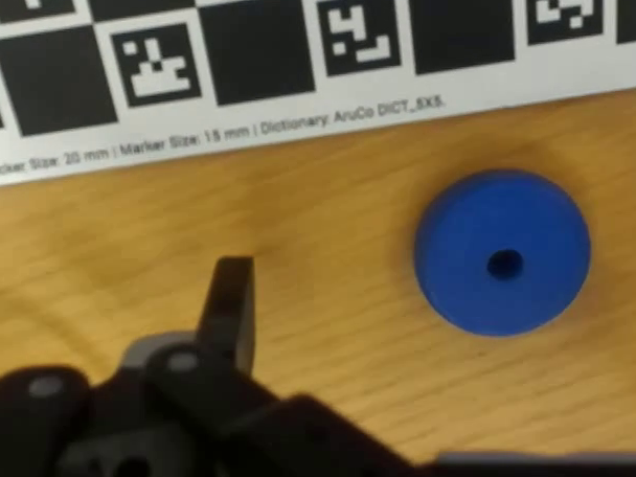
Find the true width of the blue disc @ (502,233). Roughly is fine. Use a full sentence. The blue disc @ (502,233) measures 4 cm across.
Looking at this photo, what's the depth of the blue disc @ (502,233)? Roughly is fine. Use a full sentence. Relative to the camera, the blue disc @ (502,233) sits at a depth of 16 cm.
